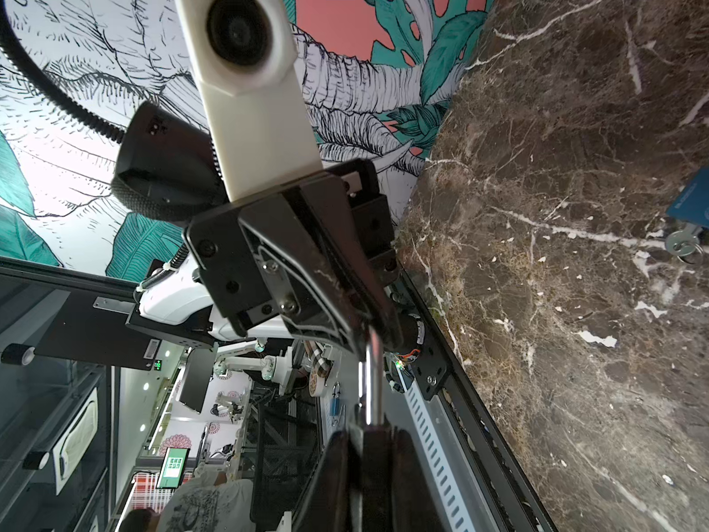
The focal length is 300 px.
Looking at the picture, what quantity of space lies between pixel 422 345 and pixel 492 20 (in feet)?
1.749

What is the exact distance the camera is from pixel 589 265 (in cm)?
26.7

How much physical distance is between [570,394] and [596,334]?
55 millimetres

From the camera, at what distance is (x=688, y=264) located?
7.99 inches

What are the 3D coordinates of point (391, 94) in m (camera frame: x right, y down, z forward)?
(0.078, -0.327, 0.619)

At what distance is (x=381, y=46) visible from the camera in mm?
579

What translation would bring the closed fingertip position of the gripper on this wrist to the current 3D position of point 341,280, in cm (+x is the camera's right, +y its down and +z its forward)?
(-0.7, -4.8, 1.4)

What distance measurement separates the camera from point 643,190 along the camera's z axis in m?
0.241

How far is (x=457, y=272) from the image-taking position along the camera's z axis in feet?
1.471

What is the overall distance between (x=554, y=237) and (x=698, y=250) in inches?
4.65

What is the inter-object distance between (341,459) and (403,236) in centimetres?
59.5

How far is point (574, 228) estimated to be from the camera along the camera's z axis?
289mm

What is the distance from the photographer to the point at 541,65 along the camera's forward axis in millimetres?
383

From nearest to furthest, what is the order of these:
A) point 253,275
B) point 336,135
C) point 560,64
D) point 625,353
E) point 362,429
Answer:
point 362,429
point 253,275
point 625,353
point 560,64
point 336,135

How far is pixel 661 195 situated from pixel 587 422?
18.2 centimetres

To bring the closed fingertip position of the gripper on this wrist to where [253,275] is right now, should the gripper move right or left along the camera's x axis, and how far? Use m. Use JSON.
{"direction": "left", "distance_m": 0.053}

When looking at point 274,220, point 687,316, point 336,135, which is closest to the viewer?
point 274,220

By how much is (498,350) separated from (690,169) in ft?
0.724

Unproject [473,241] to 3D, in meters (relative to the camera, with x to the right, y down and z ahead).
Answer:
(0.174, -0.032, 0.429)

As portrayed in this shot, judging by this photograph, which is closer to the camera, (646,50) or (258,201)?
(258,201)

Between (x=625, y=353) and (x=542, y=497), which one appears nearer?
(x=625, y=353)

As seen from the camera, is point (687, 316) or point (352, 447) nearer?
point (352, 447)

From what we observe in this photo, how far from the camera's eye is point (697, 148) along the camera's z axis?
8.47 inches

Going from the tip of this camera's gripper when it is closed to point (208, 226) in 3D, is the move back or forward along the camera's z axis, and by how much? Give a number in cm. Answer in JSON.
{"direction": "forward", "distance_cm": 4.0}

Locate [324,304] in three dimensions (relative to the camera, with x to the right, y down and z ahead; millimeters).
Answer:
(-10, 12, 99)

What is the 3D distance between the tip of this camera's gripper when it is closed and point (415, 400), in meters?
0.413

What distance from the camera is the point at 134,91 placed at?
550mm
